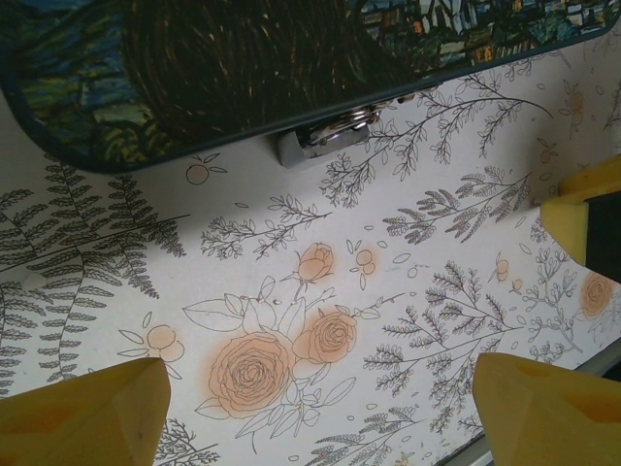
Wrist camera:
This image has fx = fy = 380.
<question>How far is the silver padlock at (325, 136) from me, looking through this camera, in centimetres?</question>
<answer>13.8 cm</answer>
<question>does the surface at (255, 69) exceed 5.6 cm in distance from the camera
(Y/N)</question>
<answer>Y</answer>
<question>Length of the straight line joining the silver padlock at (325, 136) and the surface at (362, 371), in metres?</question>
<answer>0.124 m</answer>
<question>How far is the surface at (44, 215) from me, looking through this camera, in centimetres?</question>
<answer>12.9 cm</answer>
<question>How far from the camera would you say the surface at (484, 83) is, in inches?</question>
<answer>8.0 in</answer>
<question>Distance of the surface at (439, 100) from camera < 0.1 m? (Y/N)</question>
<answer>N</answer>
